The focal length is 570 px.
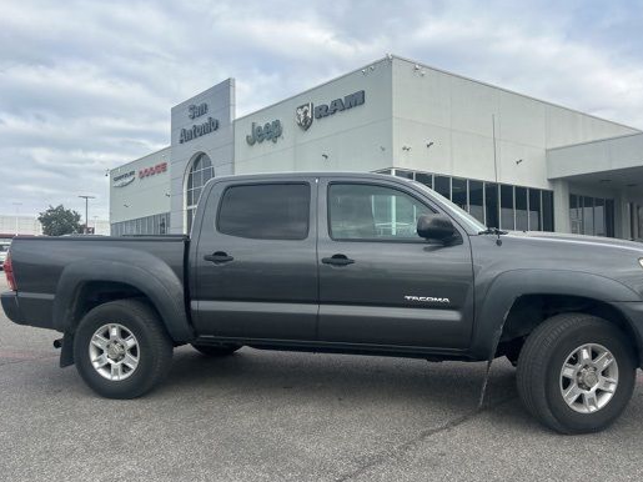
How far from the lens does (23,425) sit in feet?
14.1

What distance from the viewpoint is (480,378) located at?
5.46 m

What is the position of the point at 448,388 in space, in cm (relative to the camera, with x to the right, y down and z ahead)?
(114, 133, 513)

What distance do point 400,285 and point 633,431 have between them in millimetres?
1938

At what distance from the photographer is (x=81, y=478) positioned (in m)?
3.35

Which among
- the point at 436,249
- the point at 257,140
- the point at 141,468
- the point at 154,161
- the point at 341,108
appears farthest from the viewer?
the point at 154,161

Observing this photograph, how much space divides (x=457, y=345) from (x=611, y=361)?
1059 millimetres

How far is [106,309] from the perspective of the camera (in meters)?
4.90

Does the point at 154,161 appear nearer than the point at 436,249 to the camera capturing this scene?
No

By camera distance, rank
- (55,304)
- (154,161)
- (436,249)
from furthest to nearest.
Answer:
(154,161), (55,304), (436,249)

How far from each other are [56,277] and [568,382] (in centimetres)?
424

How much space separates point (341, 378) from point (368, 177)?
2024 millimetres

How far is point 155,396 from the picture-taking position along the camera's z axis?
4.96 meters

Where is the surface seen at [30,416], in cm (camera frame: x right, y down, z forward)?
(-226, 136, 451)

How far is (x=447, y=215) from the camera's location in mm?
4345

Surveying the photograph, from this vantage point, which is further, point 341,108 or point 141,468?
point 341,108

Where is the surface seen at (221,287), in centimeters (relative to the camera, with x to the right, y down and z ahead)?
(-80, 38, 464)

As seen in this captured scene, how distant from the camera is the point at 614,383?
156 inches

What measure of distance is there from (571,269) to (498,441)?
1289 millimetres

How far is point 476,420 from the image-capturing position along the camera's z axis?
14.1 feet

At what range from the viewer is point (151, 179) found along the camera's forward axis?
4312 cm

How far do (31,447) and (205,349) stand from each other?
233 cm

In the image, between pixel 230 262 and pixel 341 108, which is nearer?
pixel 230 262
